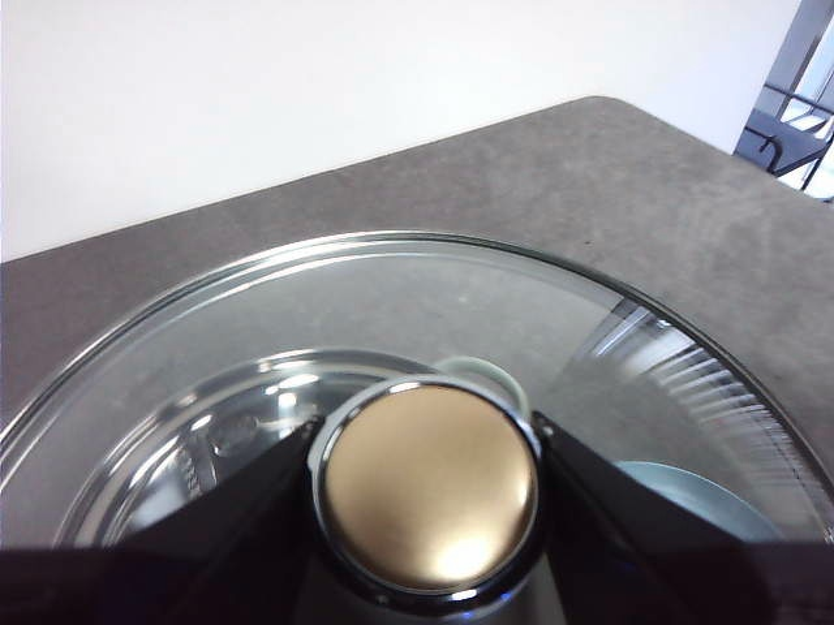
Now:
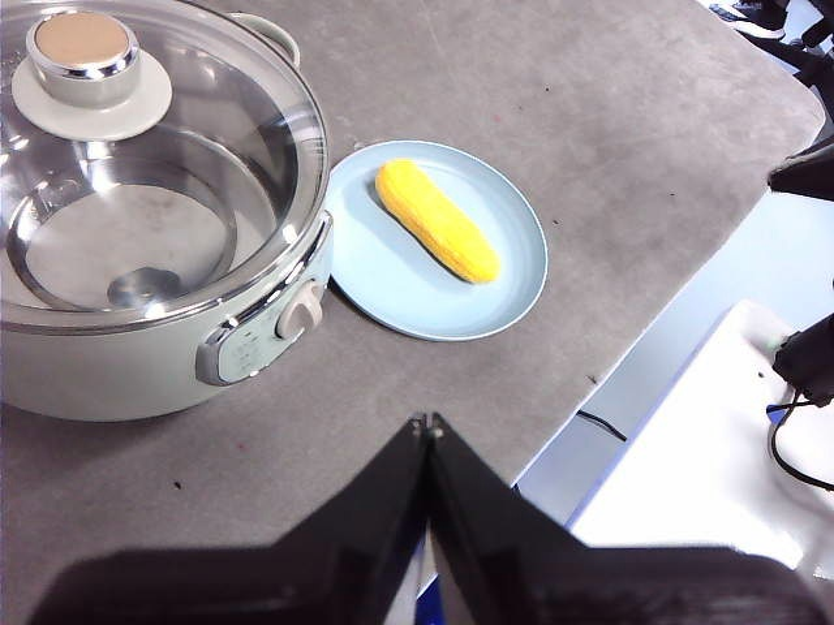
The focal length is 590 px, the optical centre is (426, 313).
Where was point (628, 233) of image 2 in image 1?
out of view
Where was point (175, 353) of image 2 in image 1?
out of view
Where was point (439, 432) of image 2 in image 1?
on the gripper
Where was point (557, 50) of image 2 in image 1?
[778, 328]
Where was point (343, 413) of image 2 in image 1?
out of view
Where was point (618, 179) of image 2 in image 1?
out of view
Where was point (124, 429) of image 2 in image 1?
out of view
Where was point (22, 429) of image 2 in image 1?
out of view
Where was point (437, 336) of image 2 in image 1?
out of view
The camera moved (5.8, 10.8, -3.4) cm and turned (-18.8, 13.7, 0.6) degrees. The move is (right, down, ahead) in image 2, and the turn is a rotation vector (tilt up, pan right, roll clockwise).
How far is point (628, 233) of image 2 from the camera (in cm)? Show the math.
In image 1: out of view, so can't triangulate
Estimated depth ≈ 57.8 cm
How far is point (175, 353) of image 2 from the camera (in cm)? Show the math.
In image 1: out of view, so can't triangulate
Estimated depth ≈ 29.9 cm
